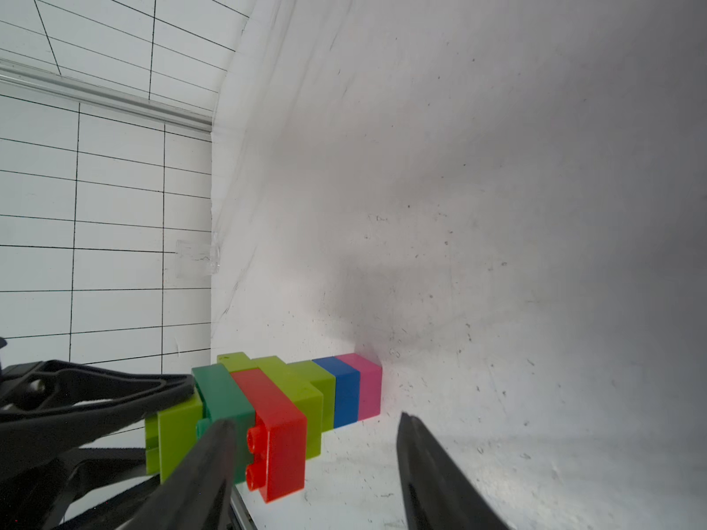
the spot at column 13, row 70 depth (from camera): 46.9 cm
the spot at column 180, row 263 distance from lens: 55.6 cm
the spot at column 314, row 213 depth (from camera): 28.5 cm
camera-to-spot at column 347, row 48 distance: 24.8 cm
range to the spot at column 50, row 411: 10.9 cm
